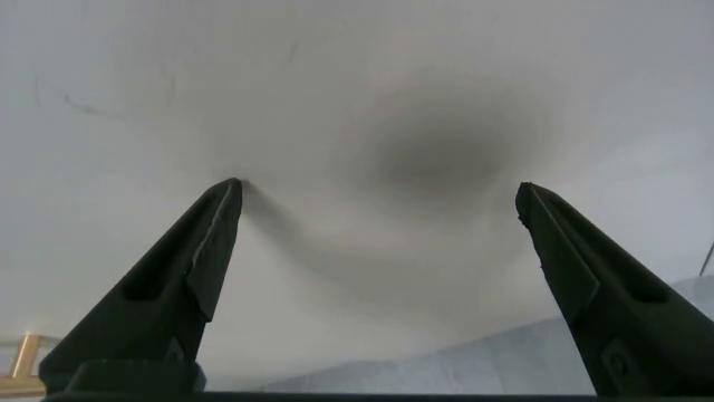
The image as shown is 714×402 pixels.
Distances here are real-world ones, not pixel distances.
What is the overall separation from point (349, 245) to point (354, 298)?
0.214 ft

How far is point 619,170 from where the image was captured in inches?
5.81

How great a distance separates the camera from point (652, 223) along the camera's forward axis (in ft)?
0.620

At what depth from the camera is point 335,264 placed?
184 millimetres

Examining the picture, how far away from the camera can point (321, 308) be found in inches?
9.03

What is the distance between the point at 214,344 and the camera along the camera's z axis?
0.865ft

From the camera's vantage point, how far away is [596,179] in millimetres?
151

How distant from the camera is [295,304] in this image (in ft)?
0.721

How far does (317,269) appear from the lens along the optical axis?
0.187 metres

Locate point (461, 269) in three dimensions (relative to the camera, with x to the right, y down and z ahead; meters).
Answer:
(0.060, 0.040, 0.208)

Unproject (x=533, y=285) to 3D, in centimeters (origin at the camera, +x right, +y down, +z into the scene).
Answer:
(11.9, 5.7, 24.3)

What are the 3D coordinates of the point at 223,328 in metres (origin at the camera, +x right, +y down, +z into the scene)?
(-0.088, 0.086, 0.242)

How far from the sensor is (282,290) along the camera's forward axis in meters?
0.202
